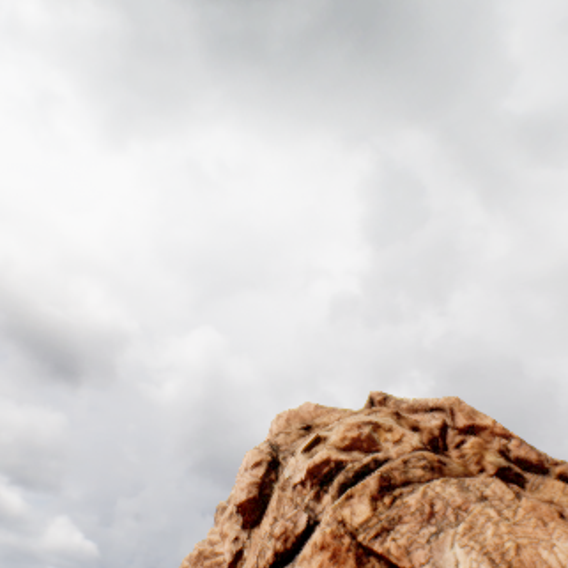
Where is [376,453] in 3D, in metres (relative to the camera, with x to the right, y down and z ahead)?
(4.68, 9.37, 28.88)

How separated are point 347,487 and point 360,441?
2.96 m

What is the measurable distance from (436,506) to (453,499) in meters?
1.00

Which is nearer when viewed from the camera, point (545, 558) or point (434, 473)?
point (545, 558)

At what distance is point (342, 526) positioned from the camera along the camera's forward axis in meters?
24.7

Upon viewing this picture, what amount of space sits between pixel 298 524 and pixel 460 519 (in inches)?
288

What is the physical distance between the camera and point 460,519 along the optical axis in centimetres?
2506

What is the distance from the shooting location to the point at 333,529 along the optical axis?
24.5 metres

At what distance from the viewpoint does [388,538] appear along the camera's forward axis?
79.9 feet

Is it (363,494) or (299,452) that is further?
(299,452)

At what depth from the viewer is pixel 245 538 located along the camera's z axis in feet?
92.5

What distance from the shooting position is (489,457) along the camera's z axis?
32.5m

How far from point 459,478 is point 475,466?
16.6 feet

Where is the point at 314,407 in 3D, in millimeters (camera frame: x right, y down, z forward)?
(1851, 8675, 35738)

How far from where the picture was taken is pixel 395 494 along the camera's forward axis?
26.4m

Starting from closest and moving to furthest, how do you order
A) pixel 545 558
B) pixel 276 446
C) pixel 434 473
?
pixel 545 558
pixel 434 473
pixel 276 446

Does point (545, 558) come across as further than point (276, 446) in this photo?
No

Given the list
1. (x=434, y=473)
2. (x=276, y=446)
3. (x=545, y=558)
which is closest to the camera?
(x=545, y=558)

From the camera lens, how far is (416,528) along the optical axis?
81.5 feet

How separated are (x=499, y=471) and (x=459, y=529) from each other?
26.8 feet

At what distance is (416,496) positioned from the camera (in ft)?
85.5

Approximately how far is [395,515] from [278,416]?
35.8 feet

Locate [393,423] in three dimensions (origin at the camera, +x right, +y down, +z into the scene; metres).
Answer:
(6.17, 8.66, 32.03)
